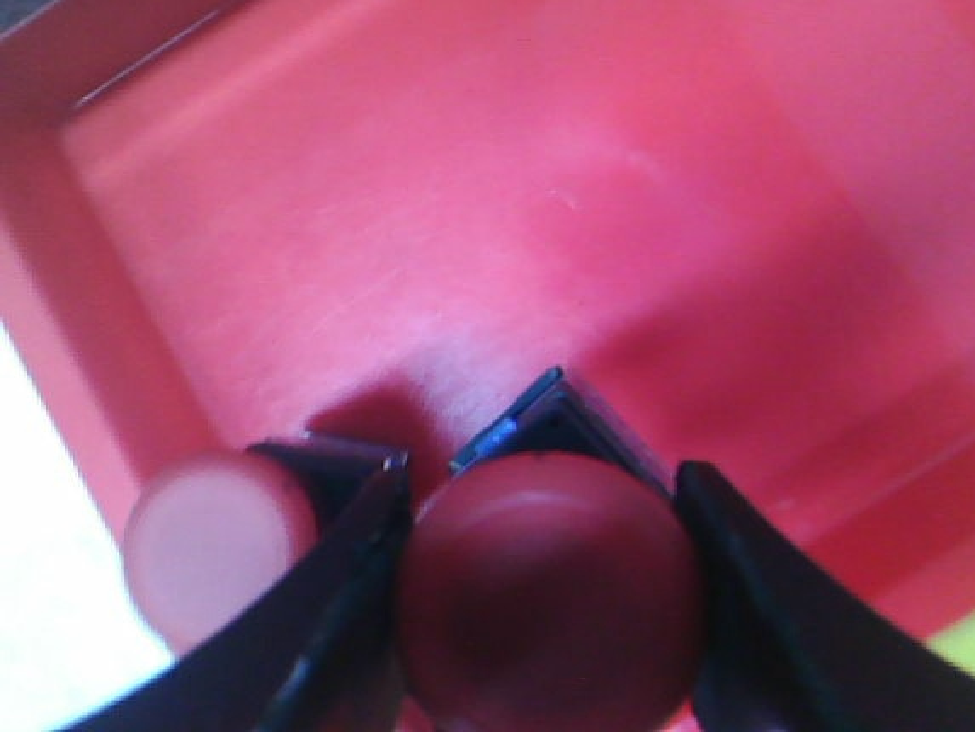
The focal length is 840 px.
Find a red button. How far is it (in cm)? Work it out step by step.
Pixel: (553, 588)
Edge pixels: (400, 592), (700, 592)
Span in pixels = 700 - 400 = 300 px
Physical span ~ 3.3 cm
Distance from the camera = focal length * physical span / span in pixels = 840 * 3.3 / 300 = 9.2 cm
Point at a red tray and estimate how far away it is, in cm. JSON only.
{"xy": [717, 186], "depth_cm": 23.1}
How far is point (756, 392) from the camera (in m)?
0.225
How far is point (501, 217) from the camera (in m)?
0.236
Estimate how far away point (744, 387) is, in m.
0.225
